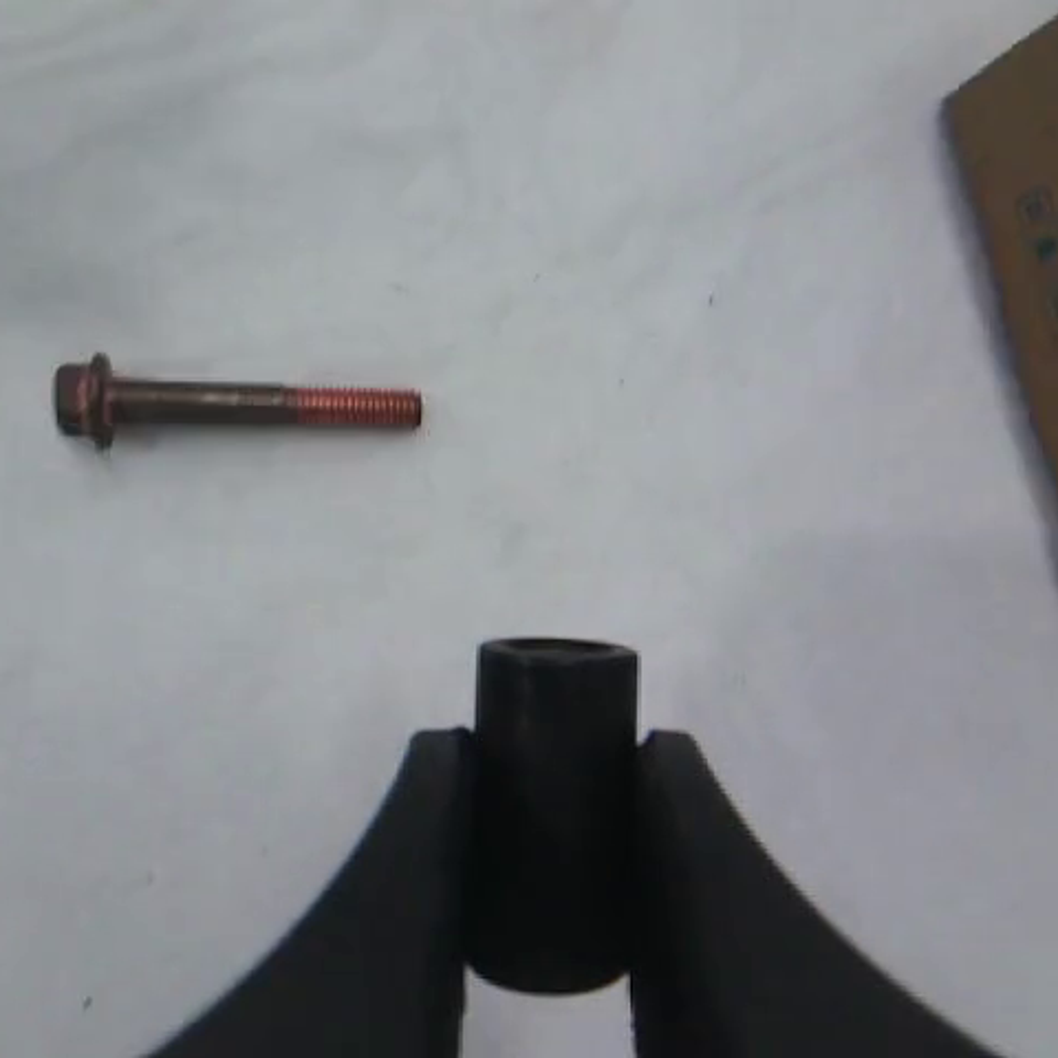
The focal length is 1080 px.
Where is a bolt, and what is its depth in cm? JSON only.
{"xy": [98, 402], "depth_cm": 22.0}
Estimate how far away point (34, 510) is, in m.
0.232
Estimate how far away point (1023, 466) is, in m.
0.265
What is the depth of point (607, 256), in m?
0.251
